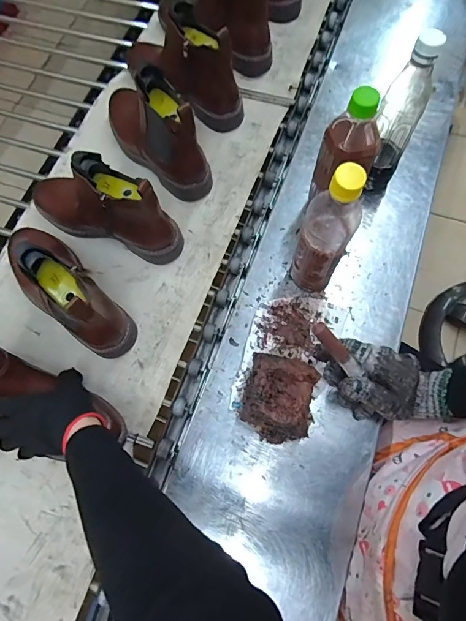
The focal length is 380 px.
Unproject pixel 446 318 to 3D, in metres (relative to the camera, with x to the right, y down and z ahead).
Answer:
(0.699, 0.027, 1.244)

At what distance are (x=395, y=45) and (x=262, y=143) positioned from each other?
0.310 m

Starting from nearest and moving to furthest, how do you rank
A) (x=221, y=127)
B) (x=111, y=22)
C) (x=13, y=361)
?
(x=13, y=361), (x=221, y=127), (x=111, y=22)

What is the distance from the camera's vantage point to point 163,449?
504 mm

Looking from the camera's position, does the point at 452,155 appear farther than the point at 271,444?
Yes

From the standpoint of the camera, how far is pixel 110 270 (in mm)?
595

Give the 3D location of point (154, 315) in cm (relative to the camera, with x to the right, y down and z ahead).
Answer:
(-11.8, 0.8, 56.8)

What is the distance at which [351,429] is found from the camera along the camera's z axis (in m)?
0.481

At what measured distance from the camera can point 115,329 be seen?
1.678ft

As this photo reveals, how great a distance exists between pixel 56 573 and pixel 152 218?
1.498ft

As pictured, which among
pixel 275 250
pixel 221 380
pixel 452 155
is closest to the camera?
pixel 221 380

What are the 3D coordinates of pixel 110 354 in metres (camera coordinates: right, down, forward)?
(-0.173, 0.063, 0.537)

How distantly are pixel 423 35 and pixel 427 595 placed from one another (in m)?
0.889

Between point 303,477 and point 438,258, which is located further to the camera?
point 438,258

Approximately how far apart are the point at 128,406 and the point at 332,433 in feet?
0.910

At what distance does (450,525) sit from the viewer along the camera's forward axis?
320mm

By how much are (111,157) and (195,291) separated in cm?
29.0

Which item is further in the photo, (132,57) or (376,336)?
(132,57)

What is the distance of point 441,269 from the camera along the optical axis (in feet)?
4.231

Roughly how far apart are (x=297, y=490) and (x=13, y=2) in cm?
112.0

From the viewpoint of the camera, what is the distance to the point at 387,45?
0.688m

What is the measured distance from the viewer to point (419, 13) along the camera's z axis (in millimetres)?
724

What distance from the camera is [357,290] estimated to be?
540 millimetres
